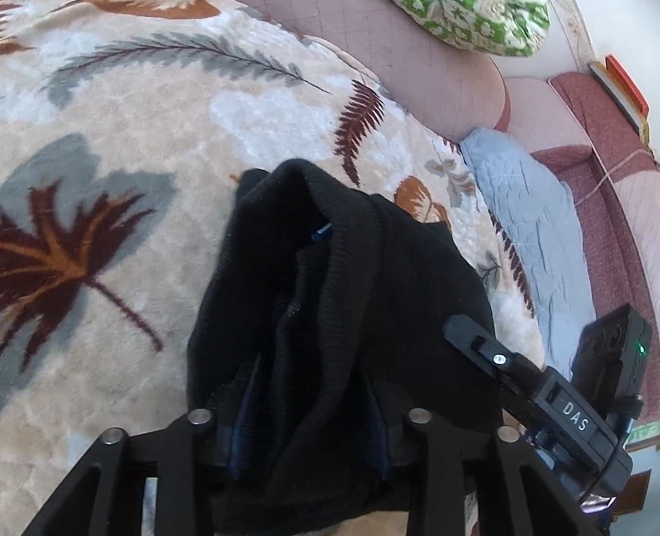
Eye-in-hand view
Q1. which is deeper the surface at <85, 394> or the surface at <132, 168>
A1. Probably the surface at <132, 168>.

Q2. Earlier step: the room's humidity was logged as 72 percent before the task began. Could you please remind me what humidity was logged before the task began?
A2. 72 percent

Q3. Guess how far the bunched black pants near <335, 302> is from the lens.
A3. That's 99 mm.

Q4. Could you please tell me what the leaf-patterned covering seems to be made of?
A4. Soft, plush fabric

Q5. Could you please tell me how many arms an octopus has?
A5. An octopus has eight arms.

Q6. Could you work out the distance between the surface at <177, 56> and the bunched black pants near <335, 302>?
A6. My estimate is 212 mm.

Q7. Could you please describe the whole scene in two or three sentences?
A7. A bunched black garment rests on a cream surface printed with brown, orange and grey leaves, with black gripper parts at the bottom of the view. Behind it are pink and mauve upholstered furniture, a crumpled light blue-grey cloth and a green-and-white patterned item. A black device marked "DAS" is visible on the right.

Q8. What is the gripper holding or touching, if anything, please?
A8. The gripper appears to be touching a bunched black garment.

